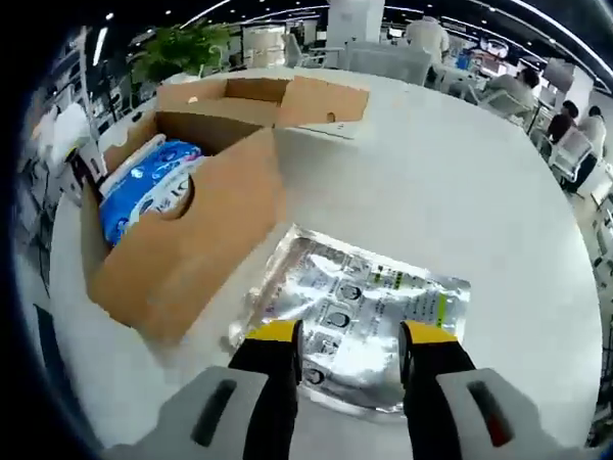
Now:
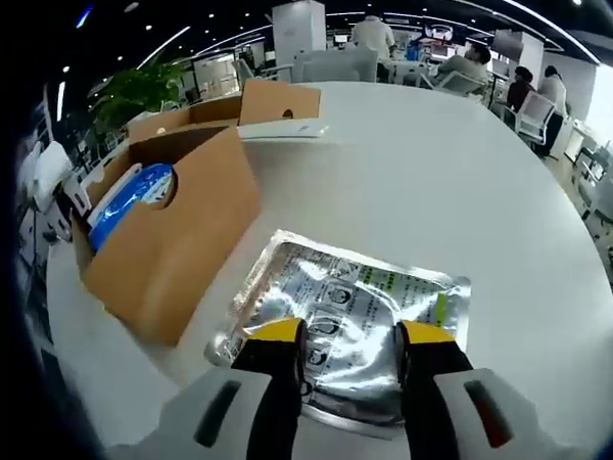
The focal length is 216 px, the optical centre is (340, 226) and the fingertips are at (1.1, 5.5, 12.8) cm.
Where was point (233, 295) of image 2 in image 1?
[248, 288]
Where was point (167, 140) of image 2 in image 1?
[195, 119]
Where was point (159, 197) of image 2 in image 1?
[176, 192]
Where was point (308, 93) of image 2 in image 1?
[355, 95]
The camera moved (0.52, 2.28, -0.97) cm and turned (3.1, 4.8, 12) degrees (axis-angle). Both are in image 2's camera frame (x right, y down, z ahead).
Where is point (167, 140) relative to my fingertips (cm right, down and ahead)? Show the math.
Match in image 1: (195, 119)
Lens distortion: too large to triangulate
Estimated depth ≈ 17.0 cm
Right of the camera ≈ -19.6 cm
Down from the camera ≈ -9.7 cm
Offset = (right, down, depth) - fingertips = (-19.6, -9.7, 17.0) - (1.1, 5.5, 12.8) = (-20.7, -15.2, 4.2) cm
Would the fingertips close on that exact spot? no
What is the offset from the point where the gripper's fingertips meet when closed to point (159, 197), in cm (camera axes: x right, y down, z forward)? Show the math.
Match in image 1: (176, 192)
Lens distortion: too large to triangulate
Estimated depth ≈ 11.3 cm
Right of the camera ≈ -12.9 cm
Down from the camera ≈ -2.0 cm
Offset = (right, down, depth) - fingertips = (-12.9, -2.0, 11.3) - (1.1, 5.5, 12.8) = (-14.0, -7.5, -1.5) cm
Would the fingertips close on that exact spot? no
